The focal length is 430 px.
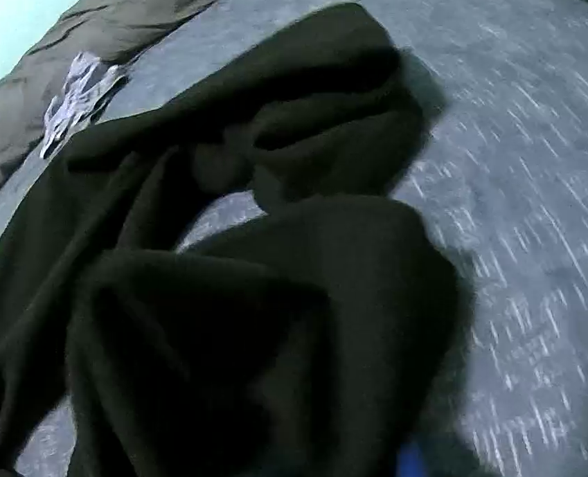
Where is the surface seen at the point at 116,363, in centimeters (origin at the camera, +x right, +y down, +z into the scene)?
(-4.6, 3.0, 9.9)

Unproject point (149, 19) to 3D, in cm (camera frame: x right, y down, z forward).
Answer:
(-27.2, -41.8, 68.4)

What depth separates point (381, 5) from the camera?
1.101 feet

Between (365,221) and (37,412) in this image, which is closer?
(365,221)

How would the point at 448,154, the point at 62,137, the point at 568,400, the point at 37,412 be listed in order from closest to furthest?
the point at 568,400, the point at 448,154, the point at 37,412, the point at 62,137

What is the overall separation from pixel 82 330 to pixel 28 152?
2.989 feet

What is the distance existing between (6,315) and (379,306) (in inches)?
11.27

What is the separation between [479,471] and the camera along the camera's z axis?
105mm

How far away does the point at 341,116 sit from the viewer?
7.87 inches

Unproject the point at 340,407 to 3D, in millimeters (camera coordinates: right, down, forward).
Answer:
(13, 48, 114)

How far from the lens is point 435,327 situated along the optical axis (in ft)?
0.43

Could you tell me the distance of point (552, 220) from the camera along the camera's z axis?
0.456 ft

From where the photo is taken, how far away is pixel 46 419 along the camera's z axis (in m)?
0.24

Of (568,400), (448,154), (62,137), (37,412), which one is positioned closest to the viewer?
(568,400)

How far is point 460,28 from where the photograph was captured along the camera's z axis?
250 millimetres

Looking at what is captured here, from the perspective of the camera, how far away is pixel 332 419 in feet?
0.37

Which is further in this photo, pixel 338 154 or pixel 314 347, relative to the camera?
pixel 338 154

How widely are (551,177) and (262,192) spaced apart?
137mm

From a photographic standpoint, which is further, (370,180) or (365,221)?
(370,180)

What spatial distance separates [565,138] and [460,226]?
6.6 centimetres

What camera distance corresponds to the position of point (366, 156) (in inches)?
7.62

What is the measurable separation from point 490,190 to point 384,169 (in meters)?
0.05

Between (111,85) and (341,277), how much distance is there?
0.69 m
